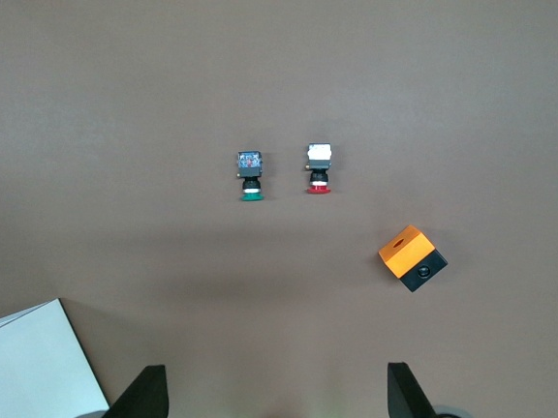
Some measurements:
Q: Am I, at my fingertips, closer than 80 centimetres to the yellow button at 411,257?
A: Yep.
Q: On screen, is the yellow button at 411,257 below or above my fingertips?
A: Above.
